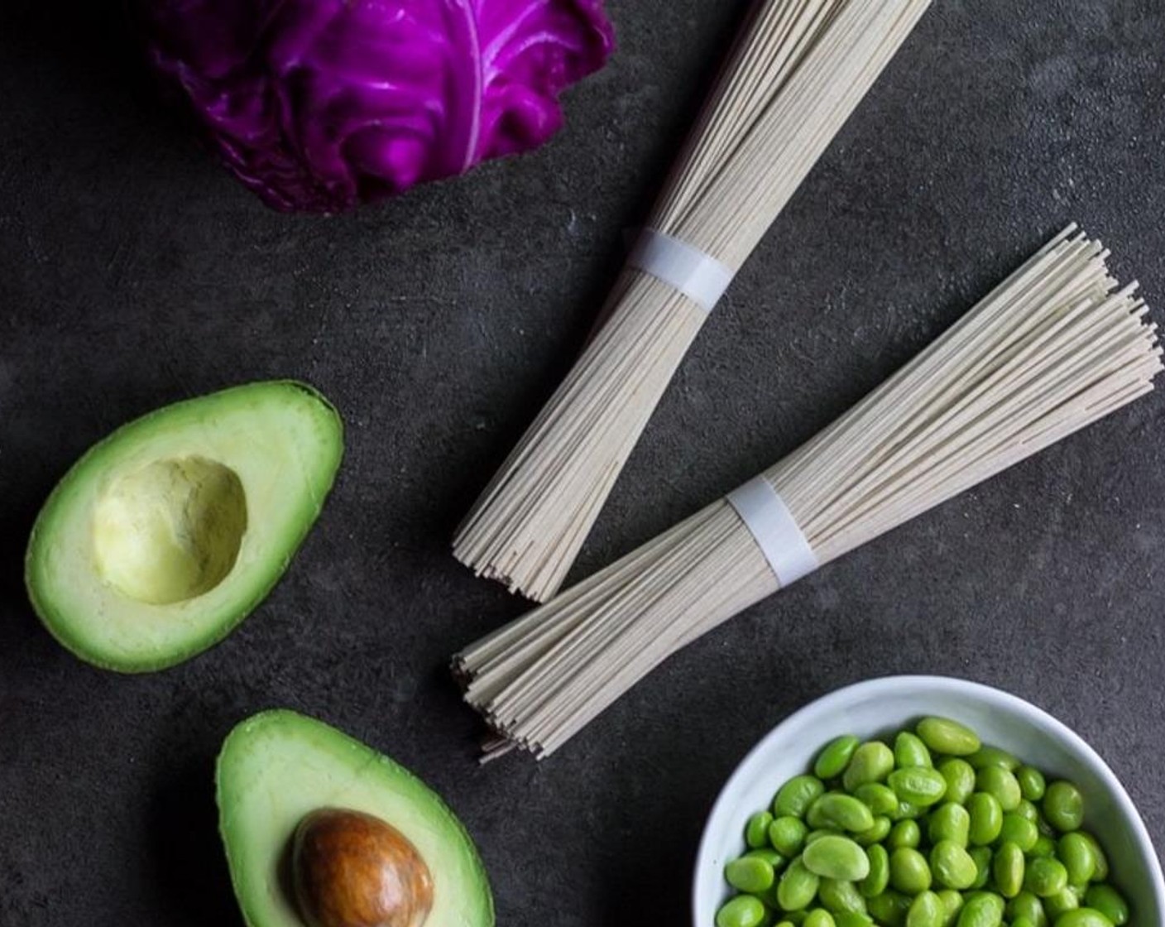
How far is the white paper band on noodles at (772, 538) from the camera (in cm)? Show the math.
Edge pixels: (745, 483), (802, 577)
Physical span ≈ 3.1 cm
Span in pixels = √((802 − 745)² + (577 − 483)²) = 110 px
Focal length ≈ 1870 px
Depth = focal length × physical span / span in pixels = 1870 × 3.1 / 110 = 52.7 cm
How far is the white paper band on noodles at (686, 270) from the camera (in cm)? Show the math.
Edge pixels: (633, 234), (726, 289)
Physical span ≈ 3.0 cm
Span in pixels = √((726 − 633)² + (289 − 234)²) = 108 px
Depth = focal length × physical span / span in pixels = 1870 × 3.0 / 108 = 51.9 cm
